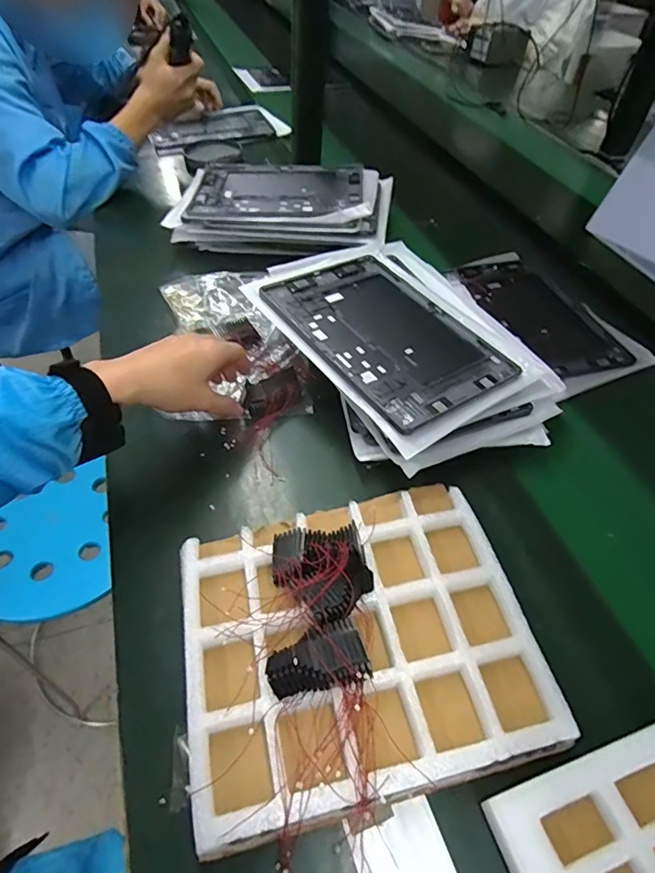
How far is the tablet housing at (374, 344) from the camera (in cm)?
55.6
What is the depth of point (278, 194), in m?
0.79
